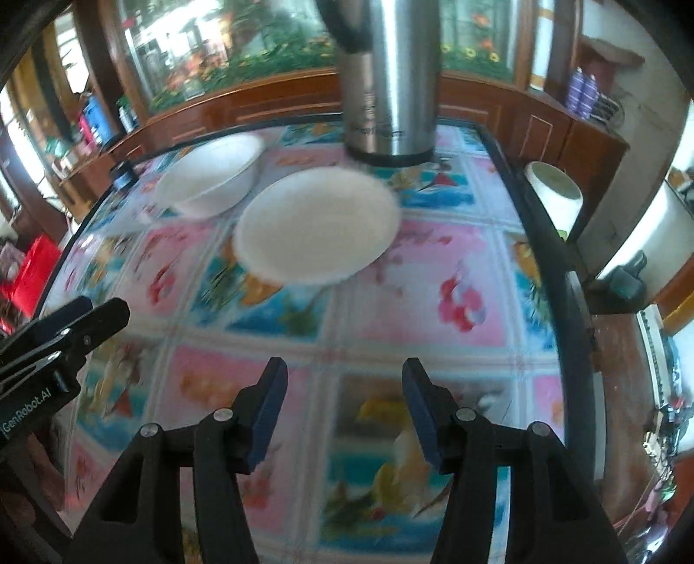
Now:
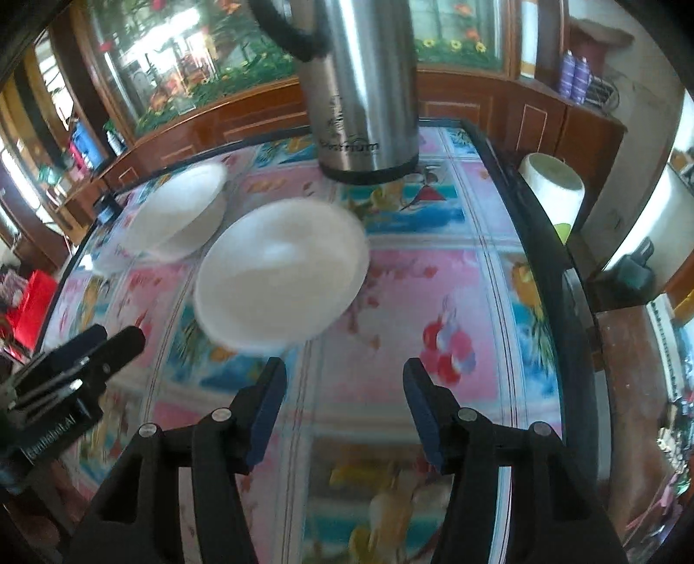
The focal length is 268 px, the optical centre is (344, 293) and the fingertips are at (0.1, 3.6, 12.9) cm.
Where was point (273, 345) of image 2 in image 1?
[304, 293]
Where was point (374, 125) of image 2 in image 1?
[401, 115]
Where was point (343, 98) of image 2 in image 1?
[376, 89]
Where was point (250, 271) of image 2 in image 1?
[287, 226]
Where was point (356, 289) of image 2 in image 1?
[384, 247]
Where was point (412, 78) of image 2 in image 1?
[436, 78]
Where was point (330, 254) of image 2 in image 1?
[361, 218]
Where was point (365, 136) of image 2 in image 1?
[393, 124]
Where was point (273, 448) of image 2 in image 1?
[301, 385]
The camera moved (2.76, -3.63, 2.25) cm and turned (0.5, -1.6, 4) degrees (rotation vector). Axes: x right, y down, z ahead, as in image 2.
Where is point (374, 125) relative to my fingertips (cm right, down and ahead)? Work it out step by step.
In image 1: (401, 115)
Lens distortion: too large to triangulate
Depth by eye ≈ 22.1 cm
Right of the camera ≈ 2.9 cm
Down from the camera ≈ -16.2 cm
From the fingertips = (right, down, depth) − fingertips = (2.9, -16.2, 22.1) − (0.1, 3.6, 12.9) = (2.8, -19.8, 9.2) cm
Would closing now pinch that exact spot? no
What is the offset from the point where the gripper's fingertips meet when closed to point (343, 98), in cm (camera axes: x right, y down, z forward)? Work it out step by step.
In image 1: (376, 89)
Lens distortion: too large to triangulate
Depth by eye ≈ 20.2 cm
Right of the camera ≈ -0.1 cm
Down from the camera ≈ -18.3 cm
From the fingertips = (right, down, depth) − fingertips = (-0.1, -18.3, 20.2) − (0.1, 3.6, 12.9) = (-0.2, -21.9, 7.3) cm
Would closing now pinch that exact spot? no
